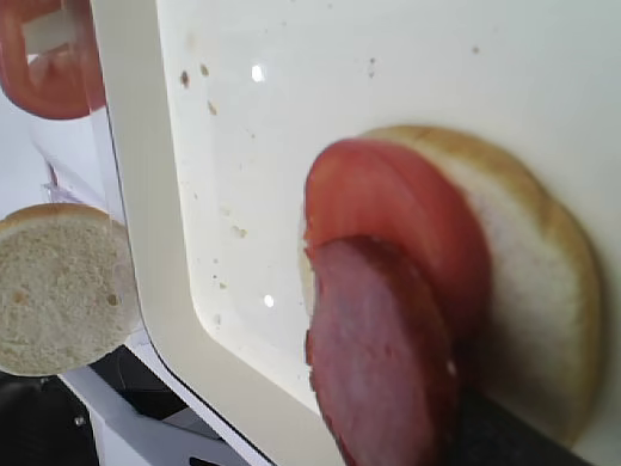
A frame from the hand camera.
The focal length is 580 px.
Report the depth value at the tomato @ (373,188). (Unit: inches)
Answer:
5
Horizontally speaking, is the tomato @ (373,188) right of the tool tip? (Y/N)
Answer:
Y
